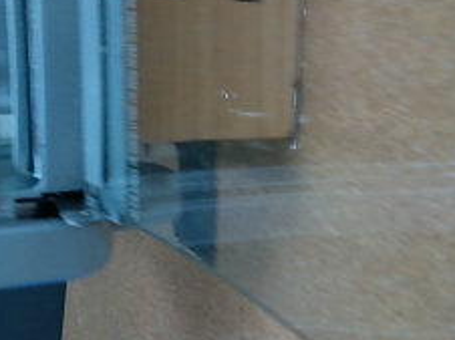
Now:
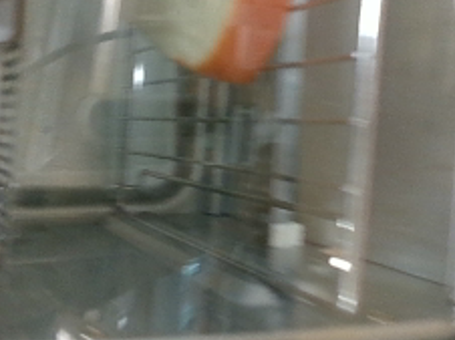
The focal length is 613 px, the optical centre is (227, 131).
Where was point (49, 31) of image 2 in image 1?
out of view
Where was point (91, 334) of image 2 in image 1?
out of view
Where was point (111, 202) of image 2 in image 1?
out of view
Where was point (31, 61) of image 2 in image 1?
out of view
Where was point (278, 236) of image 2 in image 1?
out of view
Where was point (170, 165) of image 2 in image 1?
out of view
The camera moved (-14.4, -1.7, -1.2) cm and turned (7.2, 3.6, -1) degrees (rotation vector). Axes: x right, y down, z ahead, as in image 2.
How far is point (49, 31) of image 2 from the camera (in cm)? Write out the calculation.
Match in image 1: out of view, so can't triangulate
Estimated depth ≈ 35.9 cm
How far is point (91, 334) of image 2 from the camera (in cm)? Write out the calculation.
Match in image 1: out of view, so can't triangulate
Estimated depth ≈ 15.3 cm
